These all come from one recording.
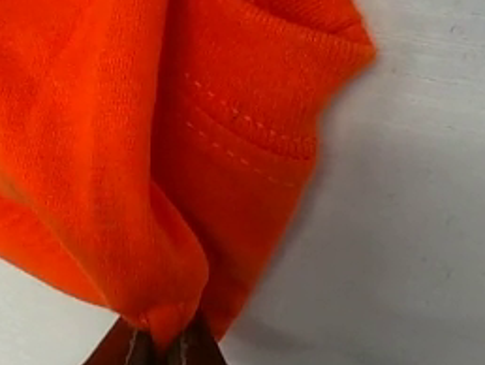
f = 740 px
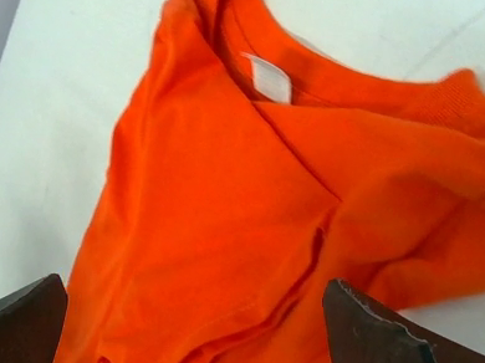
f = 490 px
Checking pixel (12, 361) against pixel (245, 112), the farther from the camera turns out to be pixel (245, 112).
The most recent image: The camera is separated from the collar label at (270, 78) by 24.3 cm.
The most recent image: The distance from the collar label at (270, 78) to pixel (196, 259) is 10.0 cm.
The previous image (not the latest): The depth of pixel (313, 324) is 15.1 cm.
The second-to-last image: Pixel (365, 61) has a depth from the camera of 12.7 cm.
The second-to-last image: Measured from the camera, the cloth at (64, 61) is 12.7 cm away.
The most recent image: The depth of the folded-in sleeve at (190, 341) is 23.1 cm.
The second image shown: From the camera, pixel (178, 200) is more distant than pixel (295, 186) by 5.5 cm.
